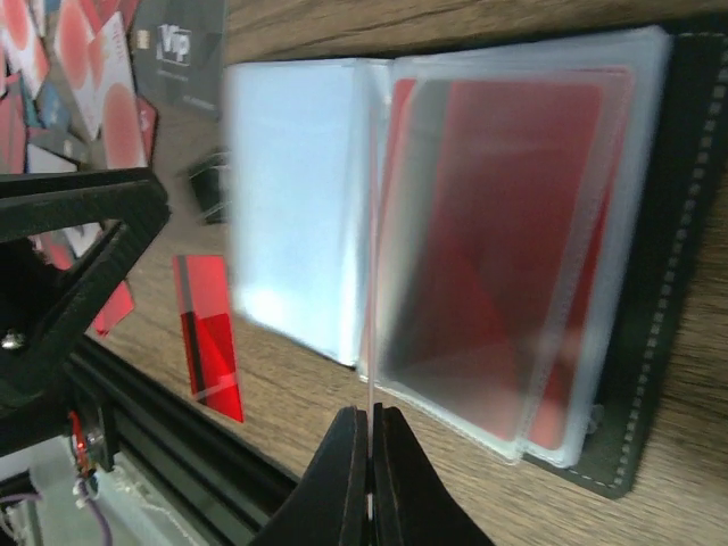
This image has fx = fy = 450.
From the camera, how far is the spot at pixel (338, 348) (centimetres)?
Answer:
About 15.2 cm
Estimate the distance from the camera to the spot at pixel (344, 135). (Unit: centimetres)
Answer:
About 13.4 cm
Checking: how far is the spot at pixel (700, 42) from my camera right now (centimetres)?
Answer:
About 8.3 cm
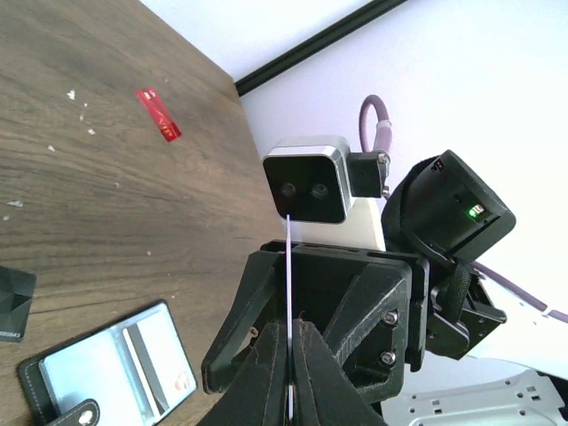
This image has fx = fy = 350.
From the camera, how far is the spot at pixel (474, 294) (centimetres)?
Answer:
About 29.0 cm
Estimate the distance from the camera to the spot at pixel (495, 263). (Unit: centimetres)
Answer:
About 69.5 cm
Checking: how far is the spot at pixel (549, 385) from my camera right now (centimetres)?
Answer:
About 37.6 cm
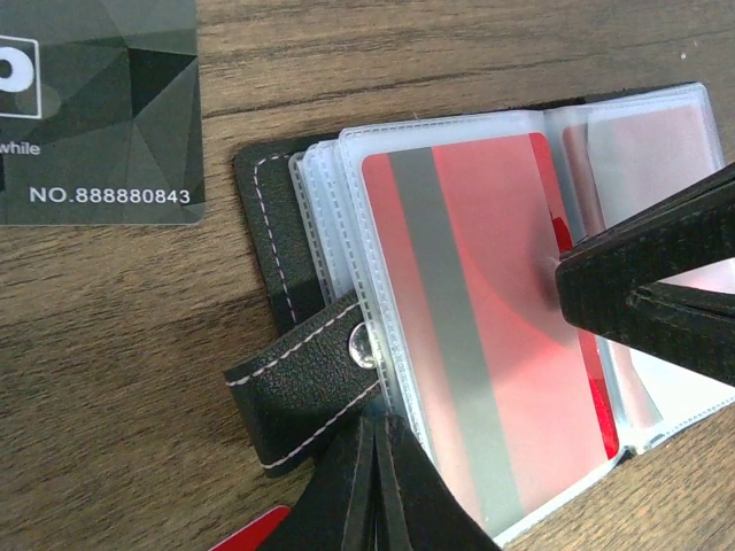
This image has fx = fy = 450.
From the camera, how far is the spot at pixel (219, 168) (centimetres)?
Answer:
About 9.4 cm
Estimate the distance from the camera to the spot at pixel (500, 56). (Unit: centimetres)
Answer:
About 12.4 cm
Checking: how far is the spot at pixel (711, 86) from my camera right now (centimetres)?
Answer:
About 15.9 cm
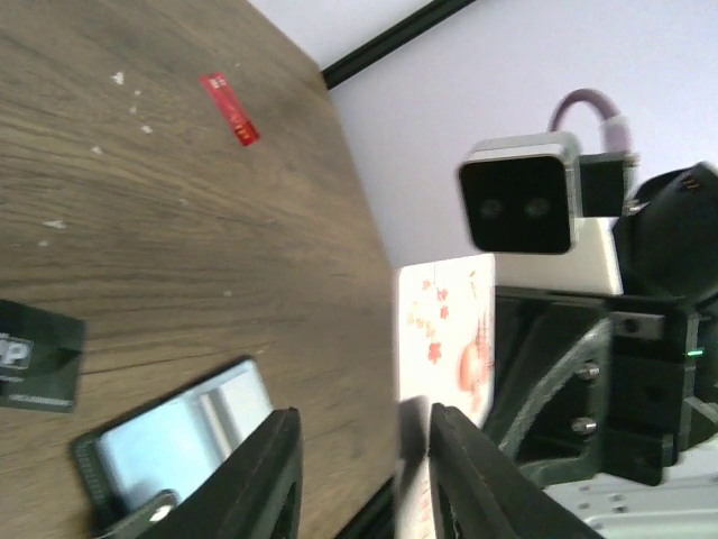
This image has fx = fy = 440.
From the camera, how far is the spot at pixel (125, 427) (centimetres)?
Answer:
About 24.4 cm
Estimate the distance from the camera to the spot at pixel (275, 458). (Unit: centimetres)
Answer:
About 7.3 cm
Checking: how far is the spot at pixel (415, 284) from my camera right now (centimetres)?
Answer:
About 8.8 cm
